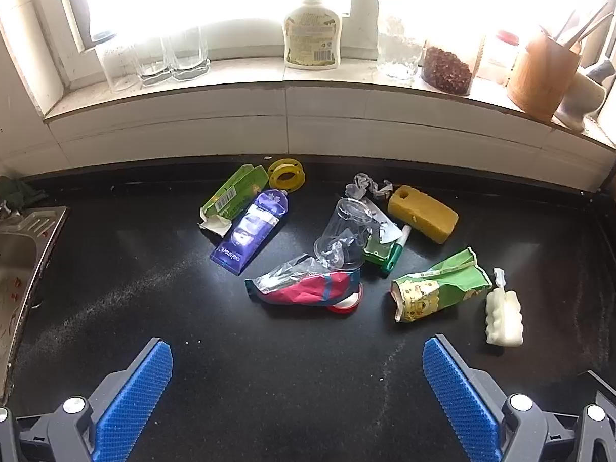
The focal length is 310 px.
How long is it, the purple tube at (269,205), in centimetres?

13.9 centimetres

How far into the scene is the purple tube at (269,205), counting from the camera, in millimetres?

447 millimetres

